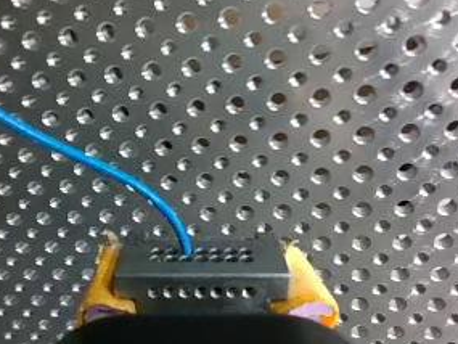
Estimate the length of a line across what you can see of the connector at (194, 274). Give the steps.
Actual span ≈ 4.0 cm
Endpoints: (114, 274), (288, 274)
Span in the image = 288 - 114 = 174 px
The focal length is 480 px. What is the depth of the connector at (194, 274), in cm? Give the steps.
Distance = focal length · actual span / span in the image = 480 · 4.0 / 174 = 11.0 cm
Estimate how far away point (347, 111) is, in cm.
23.4
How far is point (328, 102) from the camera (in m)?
0.232
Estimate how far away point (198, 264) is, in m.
0.116
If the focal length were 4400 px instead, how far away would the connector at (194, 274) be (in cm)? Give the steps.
Distance = focal length · actual span / span in the image = 4400 · 4.0 / 174 = 101.1 cm
